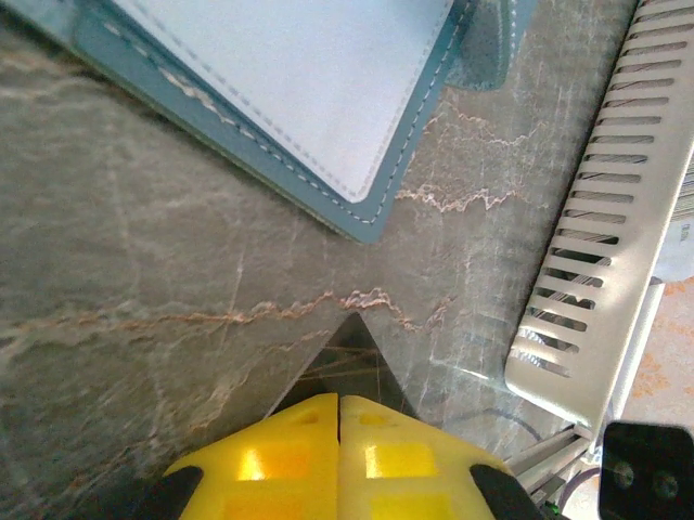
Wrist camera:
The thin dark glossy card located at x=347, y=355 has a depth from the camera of 9.5 cm.
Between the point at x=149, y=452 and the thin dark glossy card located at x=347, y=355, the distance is 4.5 cm.
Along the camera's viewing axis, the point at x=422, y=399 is 13.1 cm out.
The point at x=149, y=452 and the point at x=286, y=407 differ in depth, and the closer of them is the point at x=149, y=452.
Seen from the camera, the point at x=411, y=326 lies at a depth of 11.5 cm.
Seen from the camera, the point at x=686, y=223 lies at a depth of 16.8 cm.
